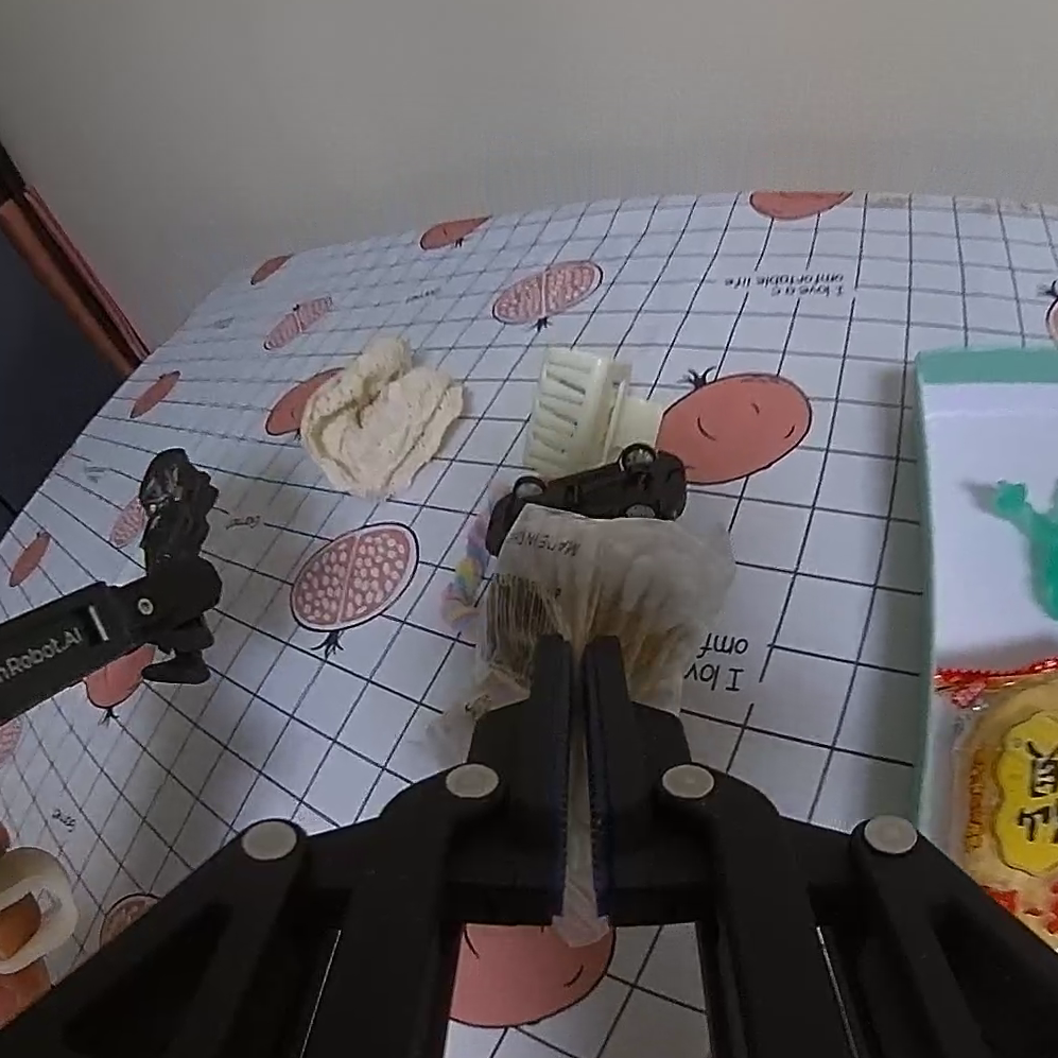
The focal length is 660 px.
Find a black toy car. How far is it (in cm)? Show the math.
Pixel: (647, 482)
Edges: (492, 514), (684, 475)
Apparent span = sqrt((684 - 492)**2 + (514 - 475)**2) = 196 px
Real span ~ 7.3 cm
Depth = focal length * real span / apparent span = 660 * 7.3 / 196 = 24.6 cm
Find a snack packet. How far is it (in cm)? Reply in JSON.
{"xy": [1030, 726], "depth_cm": 12.8}
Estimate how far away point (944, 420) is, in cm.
23.0
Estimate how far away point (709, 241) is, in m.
0.381
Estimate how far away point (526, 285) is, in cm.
41.9
